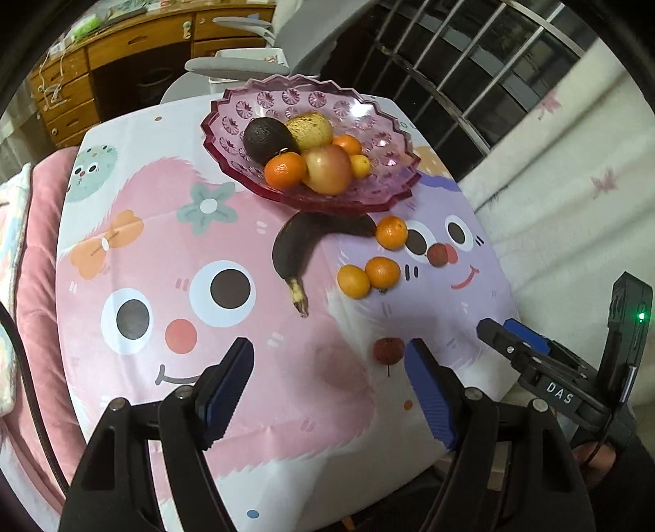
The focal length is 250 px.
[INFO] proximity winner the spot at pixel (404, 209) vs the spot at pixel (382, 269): the spot at pixel (382, 269)
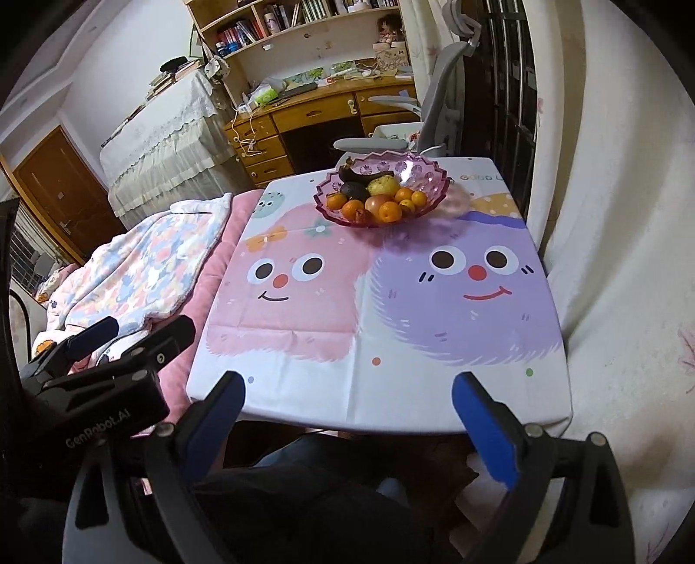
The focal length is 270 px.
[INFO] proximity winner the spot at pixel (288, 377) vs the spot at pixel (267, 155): the spot at pixel (288, 377)
